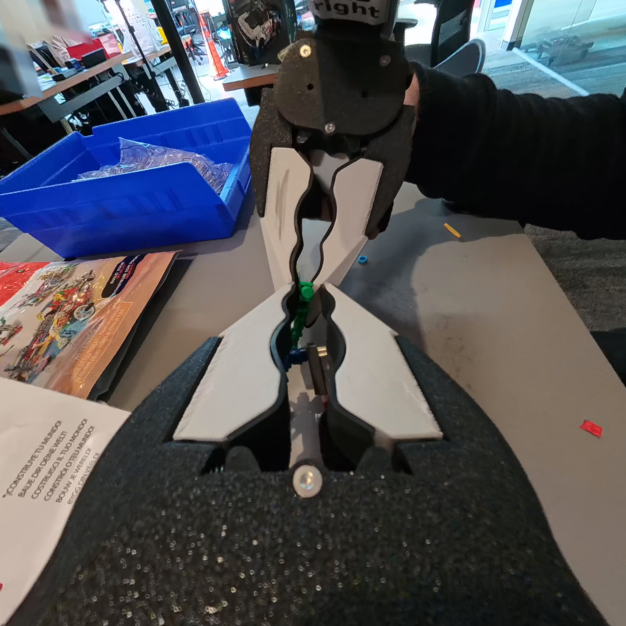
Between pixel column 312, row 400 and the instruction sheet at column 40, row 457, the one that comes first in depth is the instruction sheet at column 40, row 457.
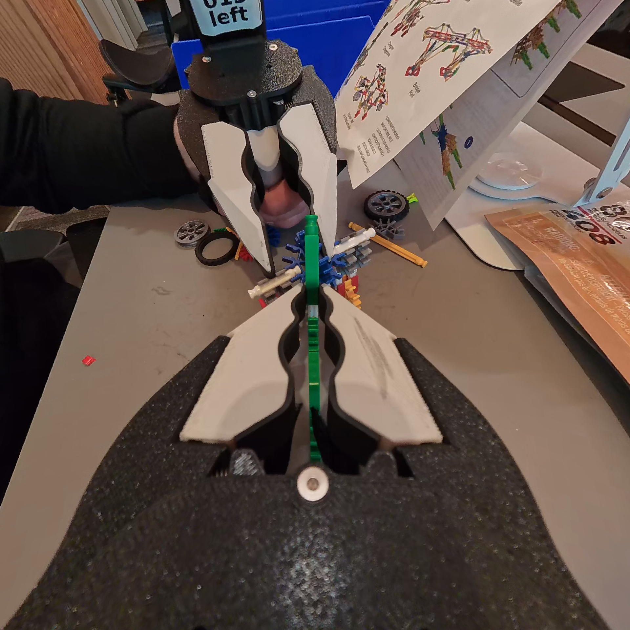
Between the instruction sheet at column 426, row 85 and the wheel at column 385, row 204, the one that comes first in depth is the instruction sheet.
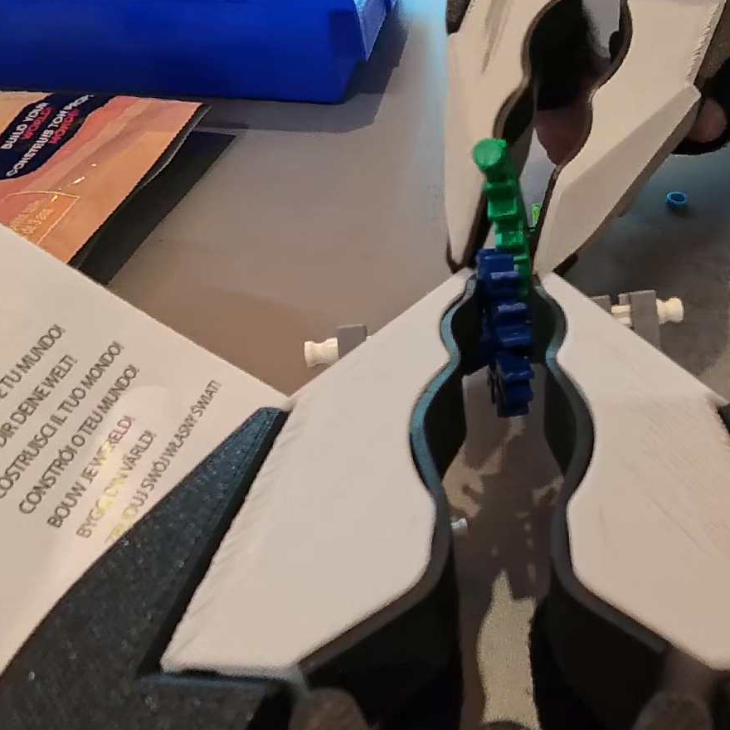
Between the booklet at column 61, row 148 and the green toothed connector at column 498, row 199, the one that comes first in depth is the green toothed connector.
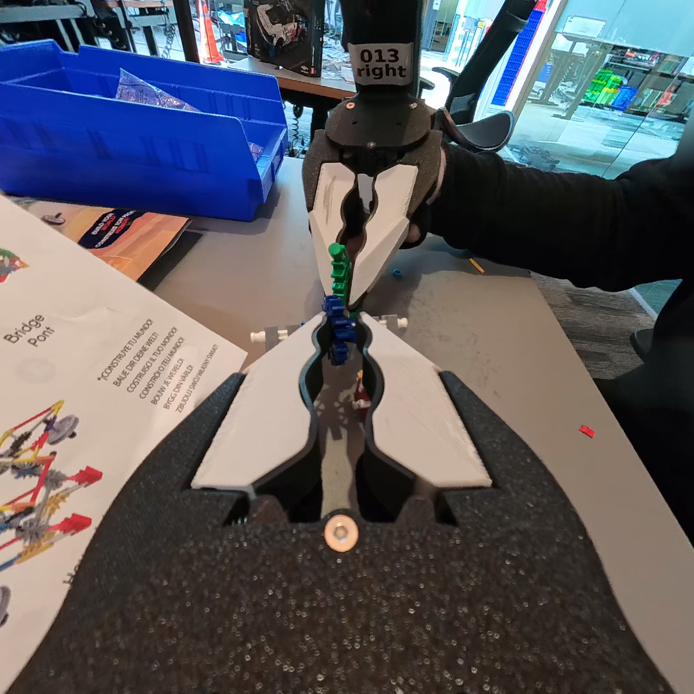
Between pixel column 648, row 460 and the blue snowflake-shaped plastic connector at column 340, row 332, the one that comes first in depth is the blue snowflake-shaped plastic connector at column 340, row 332.
